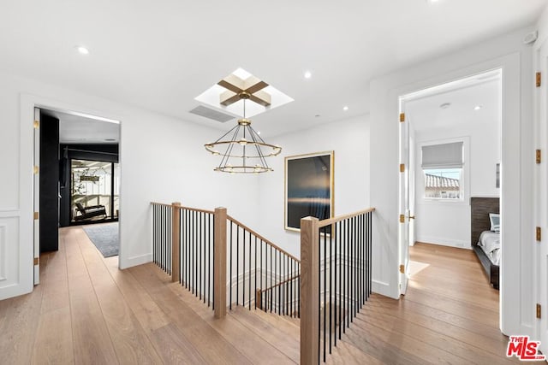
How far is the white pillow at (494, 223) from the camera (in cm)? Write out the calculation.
Edges: (494, 213), (495, 231)
True size ≈ 36.0 cm
Size in pixels = √((495 − 494)² + (231 − 213)²) = 18 px
Focal length ≈ 210 px
Depth = focal length × true size ÷ size in pixels = 210 × 36.0 ÷ 18 = 420.0 cm
